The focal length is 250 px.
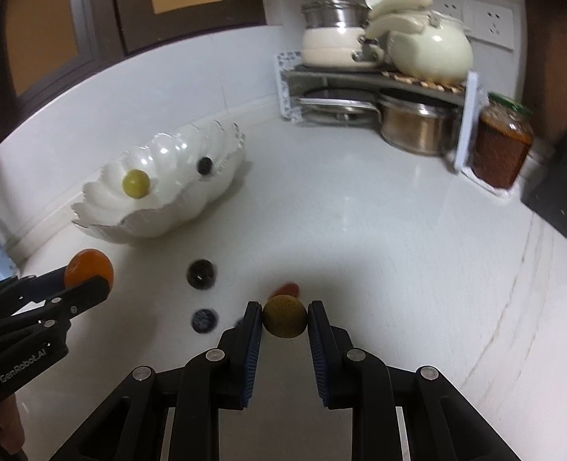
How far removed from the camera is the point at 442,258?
21.2cm

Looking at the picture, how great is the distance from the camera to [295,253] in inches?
9.66

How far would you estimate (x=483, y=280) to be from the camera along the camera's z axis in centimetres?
18.3

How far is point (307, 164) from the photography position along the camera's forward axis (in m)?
0.377

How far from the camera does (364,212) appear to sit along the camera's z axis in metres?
0.277

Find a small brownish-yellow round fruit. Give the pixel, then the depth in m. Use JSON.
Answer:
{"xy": [284, 315], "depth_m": 0.112}

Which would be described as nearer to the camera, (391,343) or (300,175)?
(391,343)

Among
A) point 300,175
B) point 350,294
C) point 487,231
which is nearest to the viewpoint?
point 350,294

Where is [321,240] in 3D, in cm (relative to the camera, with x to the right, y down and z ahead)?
(3.9, 1.0, 25.4)

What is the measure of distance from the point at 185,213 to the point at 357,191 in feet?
0.699

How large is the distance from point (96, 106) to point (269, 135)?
1.202 feet

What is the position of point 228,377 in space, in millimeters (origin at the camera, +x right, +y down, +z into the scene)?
(-18, 48, 70)

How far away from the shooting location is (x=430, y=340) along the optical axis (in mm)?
157

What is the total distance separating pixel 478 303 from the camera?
16.8 cm

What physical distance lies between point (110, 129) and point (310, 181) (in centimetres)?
39.9

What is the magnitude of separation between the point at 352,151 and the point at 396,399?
0.397 meters

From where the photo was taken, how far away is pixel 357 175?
1.109 ft
